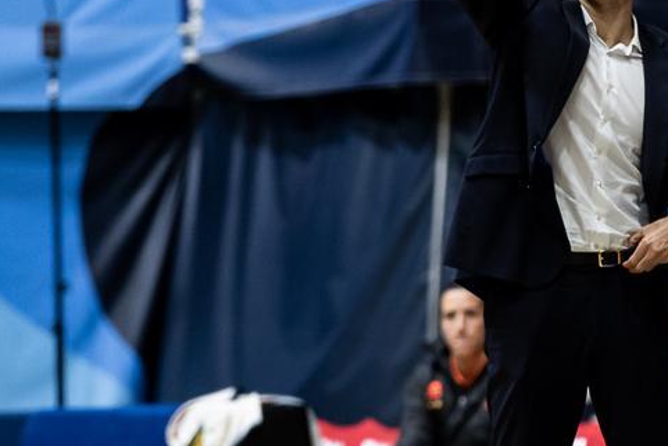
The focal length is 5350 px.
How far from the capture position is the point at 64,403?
27418 mm

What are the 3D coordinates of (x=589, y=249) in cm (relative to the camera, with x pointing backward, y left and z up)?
(-1222, -58, -6)

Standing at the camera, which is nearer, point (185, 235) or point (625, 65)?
point (625, 65)

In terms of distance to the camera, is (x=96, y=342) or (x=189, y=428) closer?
(x=189, y=428)

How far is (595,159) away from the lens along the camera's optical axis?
40.7 feet

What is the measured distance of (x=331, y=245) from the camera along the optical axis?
27.4m

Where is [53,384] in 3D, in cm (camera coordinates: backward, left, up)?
(-2798, 146, -84)

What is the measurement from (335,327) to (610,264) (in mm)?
15016

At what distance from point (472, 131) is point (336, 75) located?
0.73 metres

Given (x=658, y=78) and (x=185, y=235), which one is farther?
(x=185, y=235)

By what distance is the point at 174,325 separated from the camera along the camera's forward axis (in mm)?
27970

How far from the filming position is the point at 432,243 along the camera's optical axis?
1052 inches

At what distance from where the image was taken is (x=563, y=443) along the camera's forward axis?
1222cm

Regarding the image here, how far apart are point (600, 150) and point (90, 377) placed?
15679 millimetres

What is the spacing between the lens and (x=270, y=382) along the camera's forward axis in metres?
27.4

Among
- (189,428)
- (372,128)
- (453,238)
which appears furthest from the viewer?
(372,128)

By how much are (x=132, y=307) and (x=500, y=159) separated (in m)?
15.8

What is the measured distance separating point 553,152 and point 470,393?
28.1 ft

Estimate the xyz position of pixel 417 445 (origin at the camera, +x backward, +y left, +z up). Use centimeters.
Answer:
(-2082, -32, -86)

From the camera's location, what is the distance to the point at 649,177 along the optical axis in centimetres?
1242

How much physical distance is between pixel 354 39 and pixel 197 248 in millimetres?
1943

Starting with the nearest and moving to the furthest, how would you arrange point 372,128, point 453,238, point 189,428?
1. point 453,238
2. point 189,428
3. point 372,128

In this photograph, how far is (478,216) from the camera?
40.2 ft
